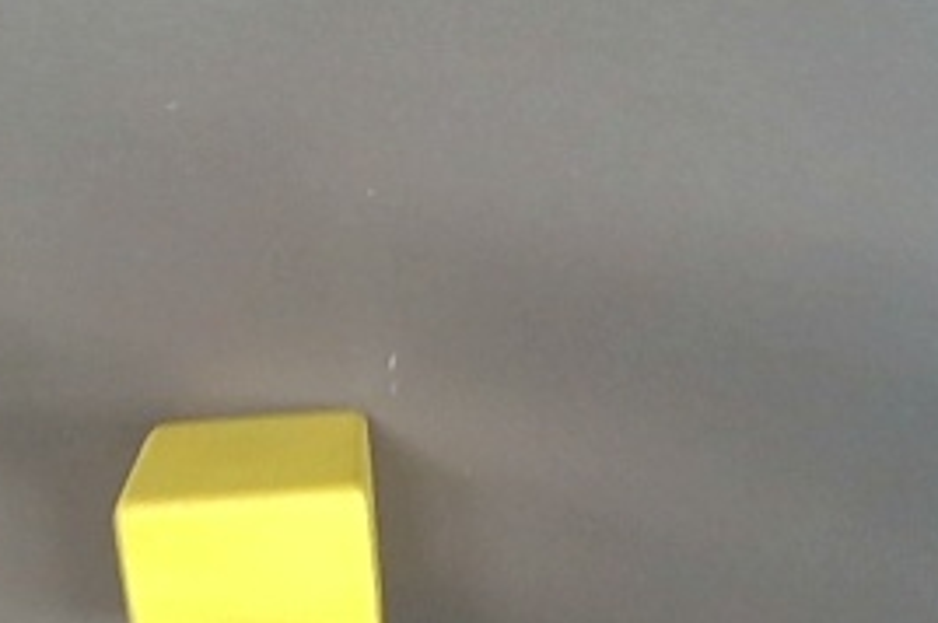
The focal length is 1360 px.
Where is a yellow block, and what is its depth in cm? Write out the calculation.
Pixel: (250, 572)
Edges: (121, 580), (379, 562)
Span in pixels = √((379 − 121)² + (580 − 562)²) = 259 px
Physical span ≈ 5.1 cm
Depth = focal length × physical span / span in pixels = 1360 × 5.1 / 259 = 26.8 cm
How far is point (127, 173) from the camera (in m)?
0.291
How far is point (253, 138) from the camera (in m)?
0.288
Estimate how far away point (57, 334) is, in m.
0.302
